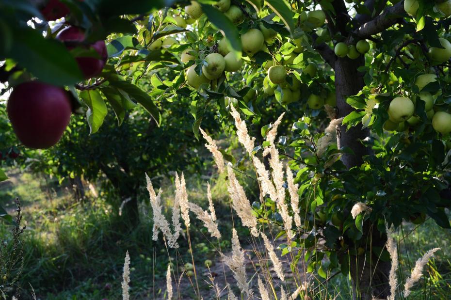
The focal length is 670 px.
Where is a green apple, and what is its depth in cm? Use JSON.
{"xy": [400, 109], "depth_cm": 138.0}
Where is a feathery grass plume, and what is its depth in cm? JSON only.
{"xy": [159, 216], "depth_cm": 148.7}
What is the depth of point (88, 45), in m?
0.786
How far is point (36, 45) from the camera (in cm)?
70.6
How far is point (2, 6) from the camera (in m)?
0.698
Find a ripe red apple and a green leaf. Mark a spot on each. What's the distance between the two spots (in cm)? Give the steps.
Ripe red apple: at (39, 113), depth ≈ 80.5 cm
Green leaf: at (44, 57), depth ≈ 70.5 cm
Gap across the image ≈ 6.3 cm
Depth gap = 80.5 - 70.5 = 10.0 cm
Straight-line distance = sqrt(gap across the image^2 + depth gap^2) = sqrt(6.3^2 + 10.0^2) = 11.8 cm
